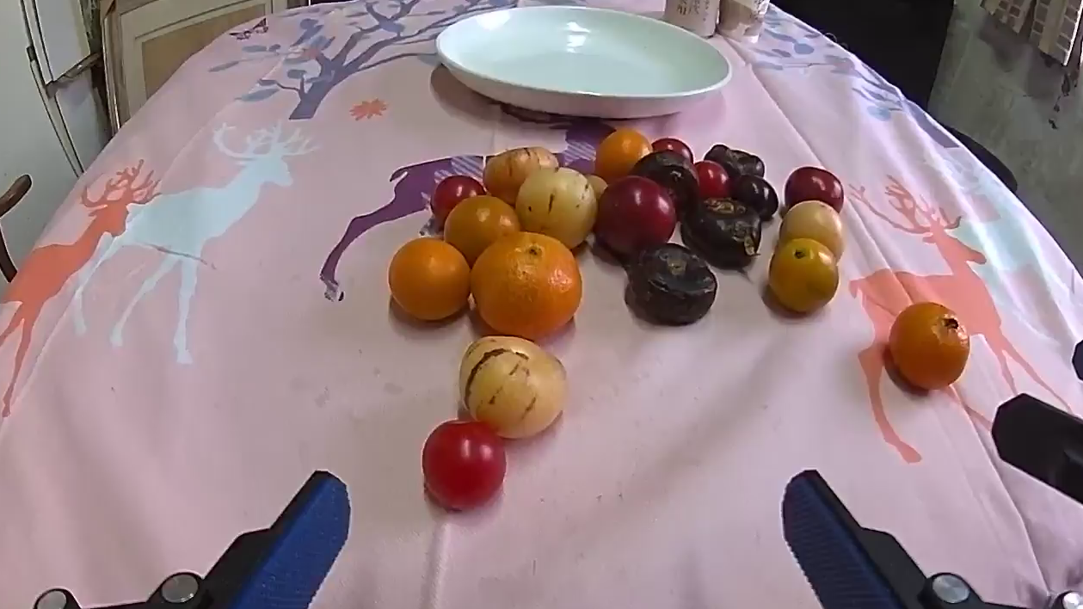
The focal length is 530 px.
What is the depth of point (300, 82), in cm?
42.4
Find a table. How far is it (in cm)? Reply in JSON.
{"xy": [143, 495], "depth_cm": 15.9}
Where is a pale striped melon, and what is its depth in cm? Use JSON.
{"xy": [513, 385], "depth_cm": 17.8}
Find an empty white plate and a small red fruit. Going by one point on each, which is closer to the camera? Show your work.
Empty white plate: pixel (583, 60), depth ≈ 45.2 cm
Small red fruit: pixel (463, 463), depth ≈ 16.7 cm
Depths: 16.7 < 45.2
Closer to the camera: small red fruit
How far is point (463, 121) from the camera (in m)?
0.37
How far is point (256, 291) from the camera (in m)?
0.24
